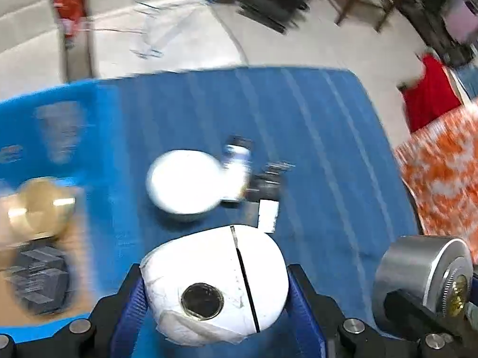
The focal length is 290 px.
Prompt: What's the camera depth reading for the white round container?
Options: 27.8 cm | 39.6 cm
Response: 27.8 cm

Prompt: Determine the distance from the desk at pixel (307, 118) to the white egg-shaped case at pixel (213, 289).
Options: 17.9 cm | 32.0 cm
Response: 32.0 cm

Prompt: Jaw opening for the white egg-shaped case?
Options: 8.7 cm | 5.3 cm
Response: 5.3 cm

Prompt: What is the true 3D distance from the white round container at pixel (185, 182) to the small printed lighter at pixel (236, 164)?
Options: 7.2 cm | 3.8 cm
Response: 7.2 cm

Prompt: In this picture, how far from the camera is the desk?
Options: 36.3 cm | 73.3 cm | 148.3 cm
Response: 36.3 cm

Prompt: Please compare the white egg-shaped case and the small printed lighter and say which is nearer to the camera.
Options: the small printed lighter | the white egg-shaped case
Response: the white egg-shaped case

